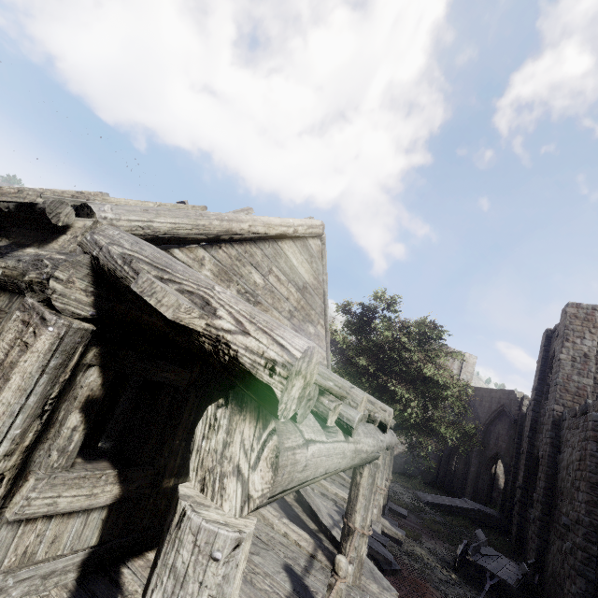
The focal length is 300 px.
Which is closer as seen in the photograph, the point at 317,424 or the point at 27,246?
the point at 317,424

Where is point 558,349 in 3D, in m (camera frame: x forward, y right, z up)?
(16.25, 14.09, -2.77)

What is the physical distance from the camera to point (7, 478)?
6.89 feet

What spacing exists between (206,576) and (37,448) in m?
2.24

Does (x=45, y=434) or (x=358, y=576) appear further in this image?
(x=358, y=576)

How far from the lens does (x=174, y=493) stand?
3.96 meters

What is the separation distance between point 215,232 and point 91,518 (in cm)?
346

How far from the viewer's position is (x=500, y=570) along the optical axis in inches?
439

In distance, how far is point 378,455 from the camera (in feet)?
15.9

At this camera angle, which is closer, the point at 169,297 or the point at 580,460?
the point at 169,297

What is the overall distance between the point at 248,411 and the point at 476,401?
107 ft

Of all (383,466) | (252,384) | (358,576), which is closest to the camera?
(252,384)

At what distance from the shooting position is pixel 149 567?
336cm

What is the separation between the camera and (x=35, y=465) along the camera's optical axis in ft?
8.32

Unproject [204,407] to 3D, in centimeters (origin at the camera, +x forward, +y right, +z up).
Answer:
(438, -139, -160)

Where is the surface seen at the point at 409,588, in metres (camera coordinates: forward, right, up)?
(9.33, 3.45, -9.02)

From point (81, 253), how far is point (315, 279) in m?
5.46

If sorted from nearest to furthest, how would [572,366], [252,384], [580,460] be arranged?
[252,384] < [580,460] < [572,366]

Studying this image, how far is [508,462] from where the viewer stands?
22.8 meters

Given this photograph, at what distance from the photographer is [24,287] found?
255 cm

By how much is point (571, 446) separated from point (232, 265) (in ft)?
53.5

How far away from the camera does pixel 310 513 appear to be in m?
6.64

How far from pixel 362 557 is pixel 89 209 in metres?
6.07
